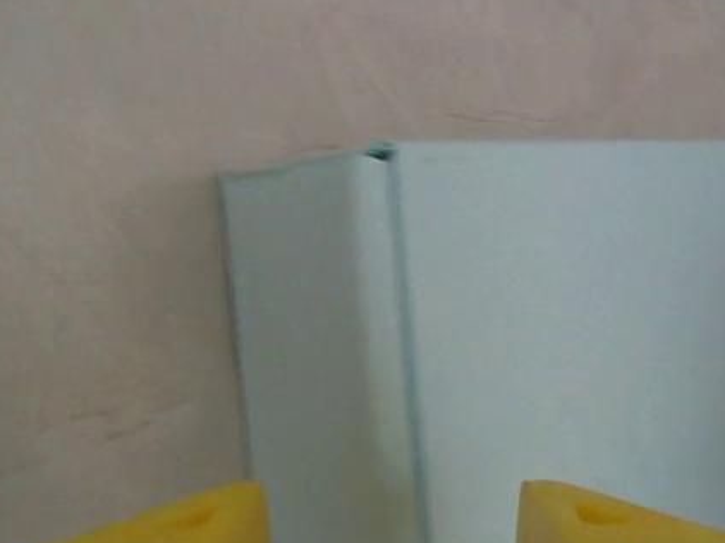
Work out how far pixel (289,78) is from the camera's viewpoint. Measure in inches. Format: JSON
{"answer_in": 5.2}
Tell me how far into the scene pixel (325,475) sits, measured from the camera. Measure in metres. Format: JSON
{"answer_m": 0.108}
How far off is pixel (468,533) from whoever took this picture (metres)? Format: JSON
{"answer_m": 0.106}
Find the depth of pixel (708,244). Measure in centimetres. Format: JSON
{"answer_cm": 16.5}
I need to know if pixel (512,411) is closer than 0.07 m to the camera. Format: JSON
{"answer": false}
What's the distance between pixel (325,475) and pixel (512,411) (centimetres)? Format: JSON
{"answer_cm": 3.3}
